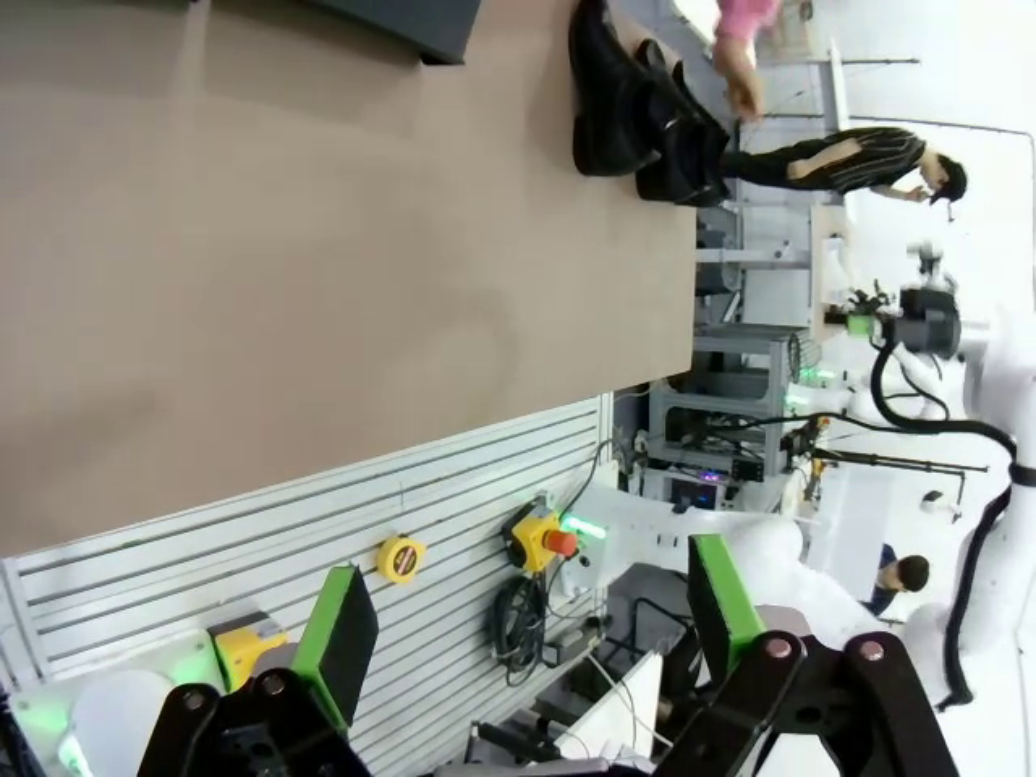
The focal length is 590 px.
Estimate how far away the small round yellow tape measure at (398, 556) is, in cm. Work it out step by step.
Real span: about 5.6 cm
Endpoints: (390, 579), (406, 538)
Span in pixels = sqrt((406 - 390)^2 + (579 - 538)^2) = 44 px
Depth = focal length * real span / span in pixels = 590 * 5.6 / 44 = 75.1 cm
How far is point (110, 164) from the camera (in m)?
0.301
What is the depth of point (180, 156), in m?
0.341
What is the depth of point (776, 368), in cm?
236.7
